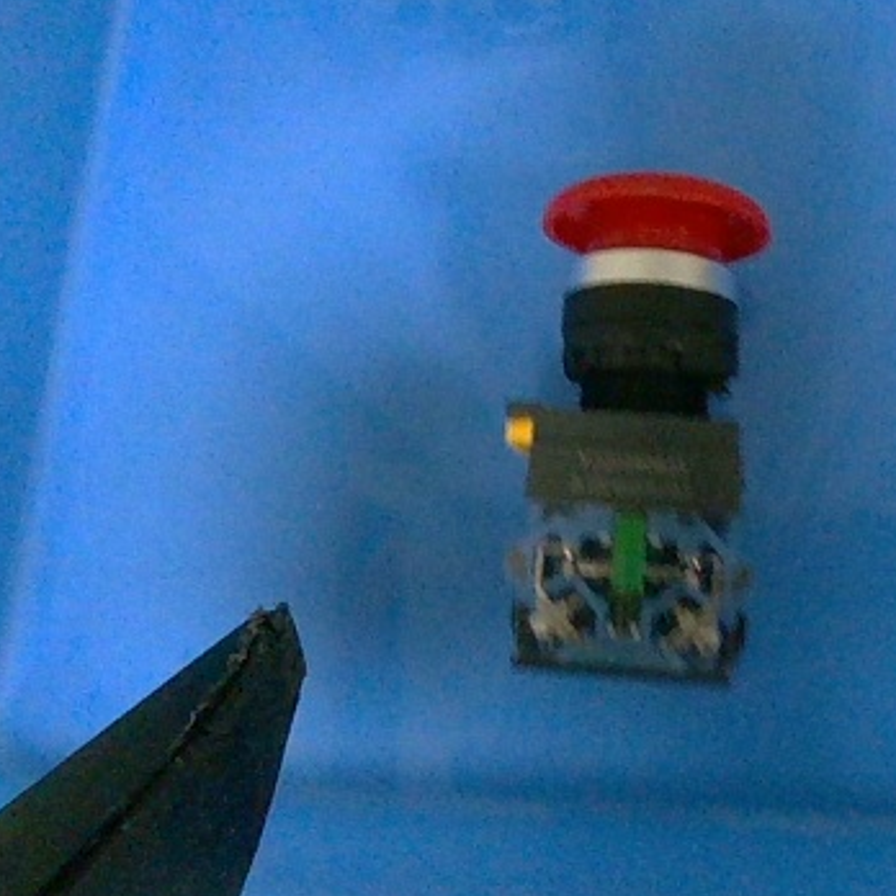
the blue tray at x=88, y=289 offset from gripper (L/R) ... left by 109mm
the button at x=644, y=444 camera distance ... 151mm
approach-axis distance from fingertips to the blue tray at x=88, y=289 ... 107mm
the button at x=644, y=444 lateral position vs fingertips ... left by 3mm
